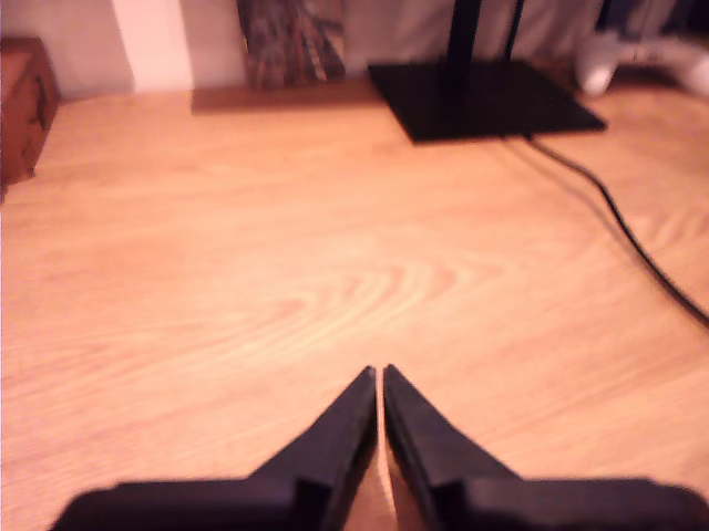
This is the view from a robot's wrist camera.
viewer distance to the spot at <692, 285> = 0.294 m.
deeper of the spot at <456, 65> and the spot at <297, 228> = The spot at <456, 65>.
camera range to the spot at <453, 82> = 0.525 m.
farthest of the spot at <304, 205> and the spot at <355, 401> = The spot at <304, 205>.
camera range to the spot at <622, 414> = 0.223 m.
